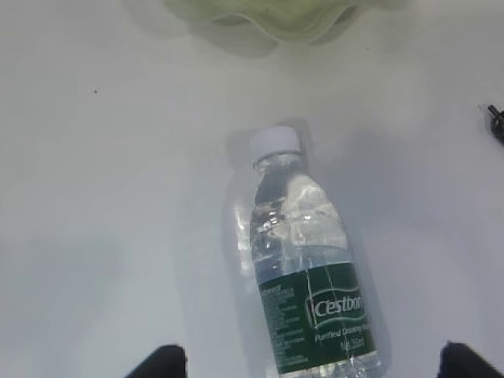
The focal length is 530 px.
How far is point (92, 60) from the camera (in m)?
0.37
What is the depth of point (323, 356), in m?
0.29
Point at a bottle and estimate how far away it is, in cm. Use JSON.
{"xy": [328, 362], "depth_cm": 28.9}
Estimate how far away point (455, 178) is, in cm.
37.4
